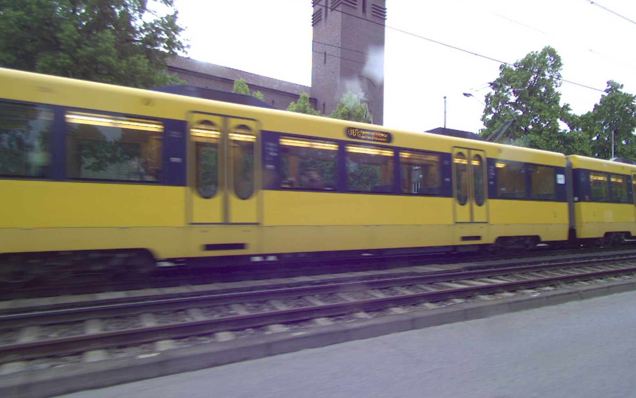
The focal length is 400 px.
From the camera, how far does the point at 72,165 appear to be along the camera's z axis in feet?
21.9

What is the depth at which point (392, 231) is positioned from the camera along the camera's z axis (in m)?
10.1

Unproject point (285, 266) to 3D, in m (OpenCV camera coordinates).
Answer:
(-0.88, 1.75, 10.79)

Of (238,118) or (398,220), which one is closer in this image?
(238,118)

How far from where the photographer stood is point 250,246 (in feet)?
27.4

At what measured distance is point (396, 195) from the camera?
10.2 meters

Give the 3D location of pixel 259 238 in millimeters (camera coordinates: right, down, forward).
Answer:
(-1208, 789, 8271)

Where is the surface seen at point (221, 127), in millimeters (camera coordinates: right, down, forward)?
(-1917, -1358, 8028)

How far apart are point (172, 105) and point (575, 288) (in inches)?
319

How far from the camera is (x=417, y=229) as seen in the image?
10.5 m

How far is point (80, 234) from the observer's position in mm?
6666

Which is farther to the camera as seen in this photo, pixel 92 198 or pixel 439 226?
pixel 439 226

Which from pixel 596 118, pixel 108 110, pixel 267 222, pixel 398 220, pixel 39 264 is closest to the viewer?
pixel 39 264

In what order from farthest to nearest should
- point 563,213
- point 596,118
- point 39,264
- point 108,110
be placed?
1. point 596,118
2. point 563,213
3. point 108,110
4. point 39,264

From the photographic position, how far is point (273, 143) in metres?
10.8

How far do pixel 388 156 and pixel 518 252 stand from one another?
5559 millimetres

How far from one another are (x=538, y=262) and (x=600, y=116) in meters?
43.6

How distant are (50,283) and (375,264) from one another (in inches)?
288

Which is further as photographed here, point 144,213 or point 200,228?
point 200,228

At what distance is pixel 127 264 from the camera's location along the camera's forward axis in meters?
7.20

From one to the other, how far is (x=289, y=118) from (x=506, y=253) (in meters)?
8.92

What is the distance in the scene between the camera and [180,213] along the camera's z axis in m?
7.50

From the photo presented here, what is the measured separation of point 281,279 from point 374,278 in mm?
2085
